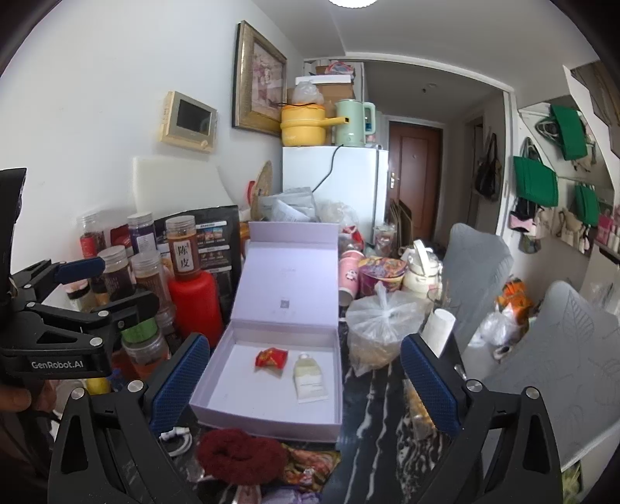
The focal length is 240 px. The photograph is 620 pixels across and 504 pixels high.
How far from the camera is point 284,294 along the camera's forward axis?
20.03 inches

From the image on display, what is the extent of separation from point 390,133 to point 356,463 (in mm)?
4055

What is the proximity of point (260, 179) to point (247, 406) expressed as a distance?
649mm

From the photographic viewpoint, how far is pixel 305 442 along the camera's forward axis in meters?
0.284

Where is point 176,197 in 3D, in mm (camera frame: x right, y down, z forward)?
(-358, -190, 582)

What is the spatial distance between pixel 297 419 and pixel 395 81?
2621 mm

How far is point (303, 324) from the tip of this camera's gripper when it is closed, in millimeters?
348

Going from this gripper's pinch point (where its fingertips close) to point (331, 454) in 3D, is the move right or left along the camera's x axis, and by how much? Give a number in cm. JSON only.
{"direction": "right", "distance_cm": 3.6}

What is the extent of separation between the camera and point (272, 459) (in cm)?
19.8

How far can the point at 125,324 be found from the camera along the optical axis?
0.355 feet

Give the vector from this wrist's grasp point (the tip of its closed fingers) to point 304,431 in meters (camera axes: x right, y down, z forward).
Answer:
(-0.001, 0.194, 0.145)

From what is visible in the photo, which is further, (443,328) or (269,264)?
(269,264)

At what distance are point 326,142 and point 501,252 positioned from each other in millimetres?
923

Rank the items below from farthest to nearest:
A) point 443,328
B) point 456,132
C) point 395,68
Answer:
point 456,132 → point 395,68 → point 443,328

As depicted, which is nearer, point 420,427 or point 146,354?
point 420,427

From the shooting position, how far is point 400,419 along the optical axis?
312 millimetres

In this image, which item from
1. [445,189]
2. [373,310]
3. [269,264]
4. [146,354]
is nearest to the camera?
[146,354]

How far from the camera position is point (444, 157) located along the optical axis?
9.853ft

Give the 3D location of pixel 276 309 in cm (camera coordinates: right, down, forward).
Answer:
(-5.9, 9.1, 48.7)

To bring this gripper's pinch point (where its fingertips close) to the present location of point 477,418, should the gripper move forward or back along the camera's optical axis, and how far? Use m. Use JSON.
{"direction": "back", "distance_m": 0.081}

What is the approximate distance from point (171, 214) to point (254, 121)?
1.765 ft

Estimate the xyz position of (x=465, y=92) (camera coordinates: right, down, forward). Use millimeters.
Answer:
(1531, -1642, 1431)

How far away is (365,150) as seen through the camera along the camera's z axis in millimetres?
984

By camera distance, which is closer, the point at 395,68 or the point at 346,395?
the point at 346,395

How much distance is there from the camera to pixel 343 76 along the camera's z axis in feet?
3.211

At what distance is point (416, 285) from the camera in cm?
54.8

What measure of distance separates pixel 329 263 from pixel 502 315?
162.6 cm
